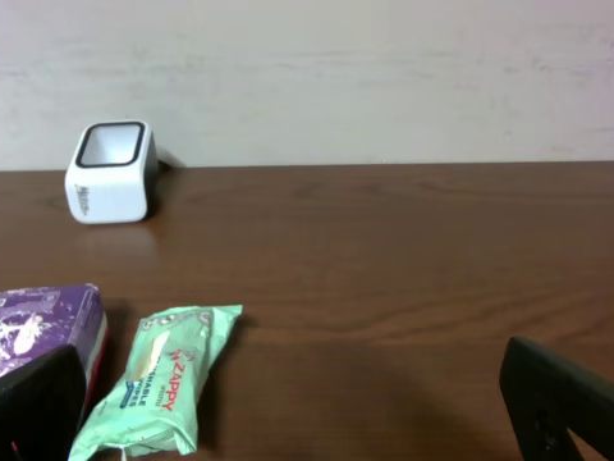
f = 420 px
Which direction should the pale teal soft pouch be pushed, away from the camera or toward the camera, so it ends up the same distance from the lens as the white rounded barcode scanner?
Answer:
away from the camera
A helper must lay a rope straight from the camera to one object. Which requires the shortest rope, the white rounded barcode scanner or the pale teal soft pouch?
Answer:
the pale teal soft pouch
To place a caption next to the pale teal soft pouch inside the gap between the pale teal soft pouch and the gripper, should it sit to the left or right of the pale teal soft pouch?
Answer:
right
